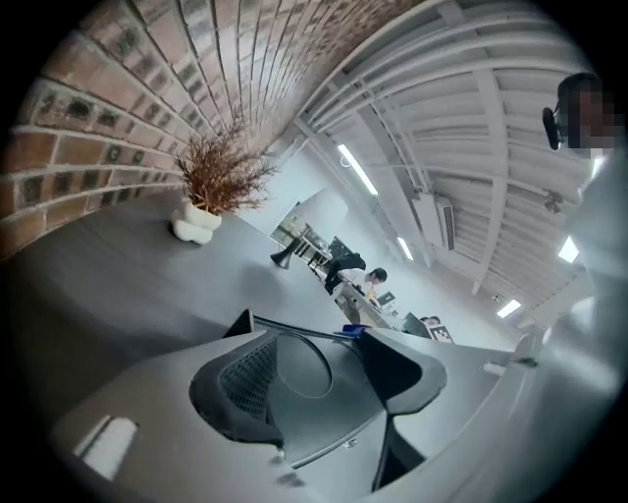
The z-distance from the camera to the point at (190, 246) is 26.6 centimeters.
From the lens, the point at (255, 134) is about 114.9 centimeters away.
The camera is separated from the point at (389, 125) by 159.6 centimeters.
